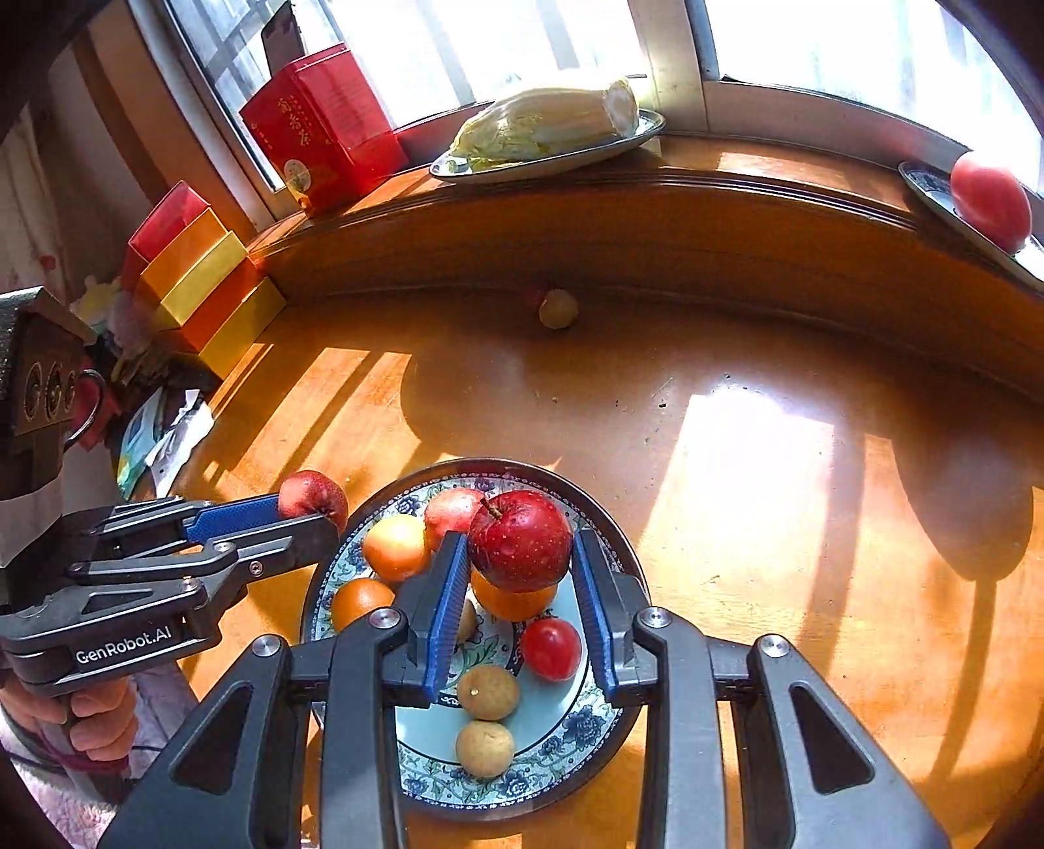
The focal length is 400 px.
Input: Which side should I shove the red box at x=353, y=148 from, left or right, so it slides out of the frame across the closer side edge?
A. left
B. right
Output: B. right
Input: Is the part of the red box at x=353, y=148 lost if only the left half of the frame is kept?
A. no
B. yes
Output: A. no
